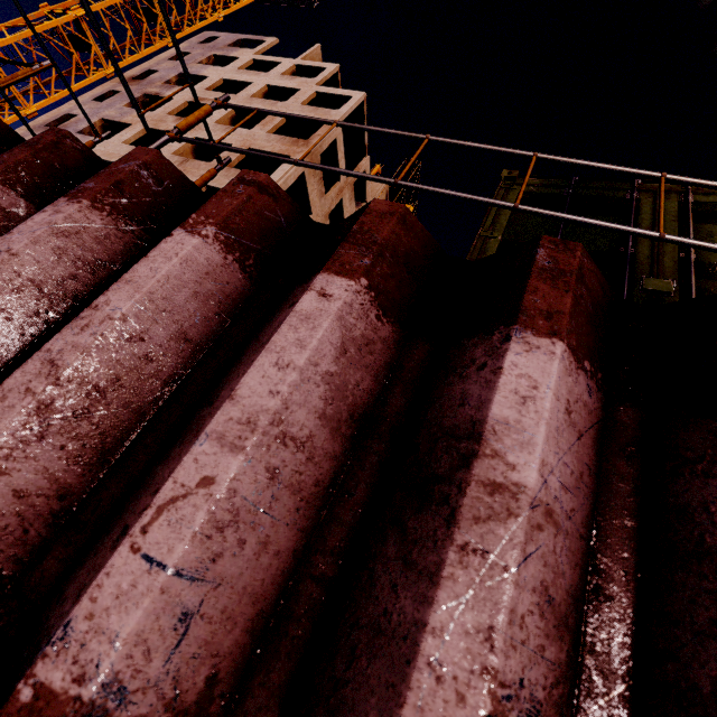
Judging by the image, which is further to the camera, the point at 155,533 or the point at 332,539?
the point at 332,539

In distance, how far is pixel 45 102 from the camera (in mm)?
17641

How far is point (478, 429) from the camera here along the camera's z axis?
0.69 metres

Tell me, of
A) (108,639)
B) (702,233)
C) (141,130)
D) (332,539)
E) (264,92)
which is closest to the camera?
(108,639)

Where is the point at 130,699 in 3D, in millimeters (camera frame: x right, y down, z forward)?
(-334, 499, 525)

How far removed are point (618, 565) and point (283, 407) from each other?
0.71 meters

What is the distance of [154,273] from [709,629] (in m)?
1.36

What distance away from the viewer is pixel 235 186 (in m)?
1.20

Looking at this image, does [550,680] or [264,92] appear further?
[264,92]

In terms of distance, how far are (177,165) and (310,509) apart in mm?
24391

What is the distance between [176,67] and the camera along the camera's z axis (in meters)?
28.5

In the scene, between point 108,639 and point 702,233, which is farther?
point 702,233

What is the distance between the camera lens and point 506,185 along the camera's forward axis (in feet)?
10.7

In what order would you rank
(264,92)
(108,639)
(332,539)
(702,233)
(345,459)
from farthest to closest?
(264,92), (702,233), (345,459), (332,539), (108,639)

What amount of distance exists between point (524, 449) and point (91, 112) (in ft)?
114

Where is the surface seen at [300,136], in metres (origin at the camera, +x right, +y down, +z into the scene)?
(-3.82, -14.74, 23.77)

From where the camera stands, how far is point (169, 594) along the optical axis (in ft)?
1.89

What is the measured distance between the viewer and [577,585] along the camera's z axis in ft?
2.10

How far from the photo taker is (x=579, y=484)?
712 mm

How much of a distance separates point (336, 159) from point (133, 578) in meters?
26.5

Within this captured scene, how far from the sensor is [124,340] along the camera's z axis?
896mm

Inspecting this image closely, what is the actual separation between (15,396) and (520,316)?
1.14 metres

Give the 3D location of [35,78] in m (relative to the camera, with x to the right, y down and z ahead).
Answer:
(-15.40, -13.32, 17.08)
